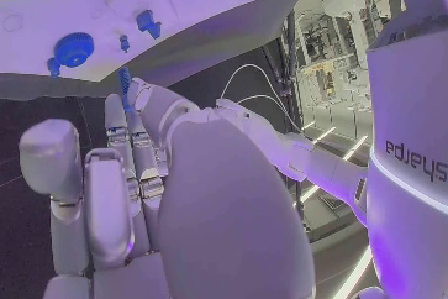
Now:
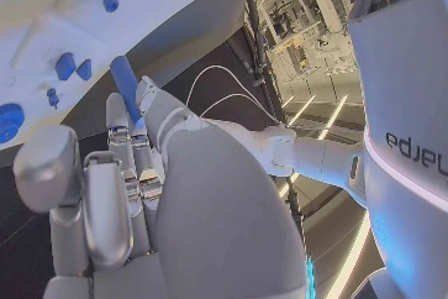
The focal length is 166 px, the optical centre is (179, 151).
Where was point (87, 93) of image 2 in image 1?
[141, 53]
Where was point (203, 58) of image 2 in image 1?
[240, 56]
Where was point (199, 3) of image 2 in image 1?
[251, 6]
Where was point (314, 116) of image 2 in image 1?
[331, 147]
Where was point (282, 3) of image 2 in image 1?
[318, 25]
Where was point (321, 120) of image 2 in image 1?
[337, 153]
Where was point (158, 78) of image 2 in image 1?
[197, 63]
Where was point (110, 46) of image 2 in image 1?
[178, 18]
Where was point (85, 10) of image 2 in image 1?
out of view
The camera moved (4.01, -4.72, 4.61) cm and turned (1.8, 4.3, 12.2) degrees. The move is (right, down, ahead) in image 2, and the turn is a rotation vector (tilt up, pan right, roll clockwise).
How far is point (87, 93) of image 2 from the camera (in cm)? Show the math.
Match in image 1: (141, 53)
Lens distortion: too large to triangulate
Depth ≈ 29.3 cm
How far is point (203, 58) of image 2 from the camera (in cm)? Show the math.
Match in image 1: (240, 56)
Lens distortion: too large to triangulate
Depth ≈ 64.4 cm
